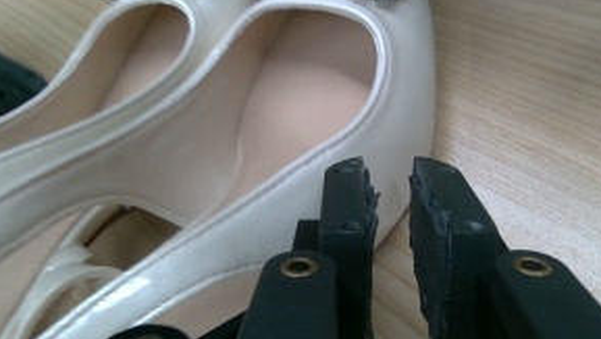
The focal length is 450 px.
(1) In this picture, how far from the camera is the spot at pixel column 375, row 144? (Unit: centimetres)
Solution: Roughly 12.1 centimetres.
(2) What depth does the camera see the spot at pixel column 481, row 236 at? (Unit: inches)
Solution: Roughly 2.9 inches.
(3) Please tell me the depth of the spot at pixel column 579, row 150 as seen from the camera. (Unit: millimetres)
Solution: Roughly 129 millimetres.
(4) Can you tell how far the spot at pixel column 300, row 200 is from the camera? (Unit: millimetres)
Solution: Roughly 108 millimetres.
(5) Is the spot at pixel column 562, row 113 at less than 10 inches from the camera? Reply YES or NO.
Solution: YES.
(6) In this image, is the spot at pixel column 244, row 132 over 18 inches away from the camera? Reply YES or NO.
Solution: NO.
